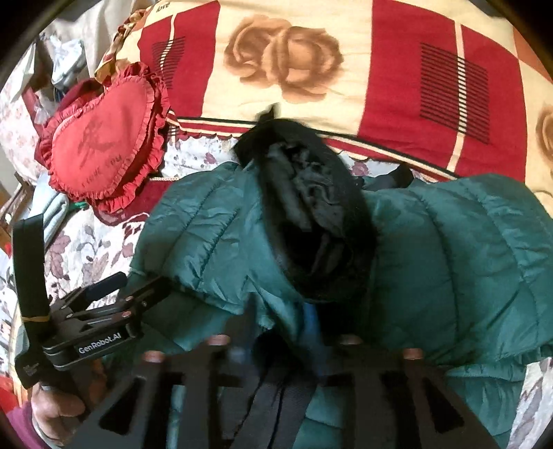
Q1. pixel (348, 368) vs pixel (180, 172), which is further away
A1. Farther: pixel (180, 172)

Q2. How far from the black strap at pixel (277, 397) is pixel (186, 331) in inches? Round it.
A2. I get 3 inches.

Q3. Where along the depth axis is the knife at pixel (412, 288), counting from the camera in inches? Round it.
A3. I'd need a view that shows the knife, and this one doesn't.

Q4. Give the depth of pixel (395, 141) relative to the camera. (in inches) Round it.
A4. Looks like 9 inches.

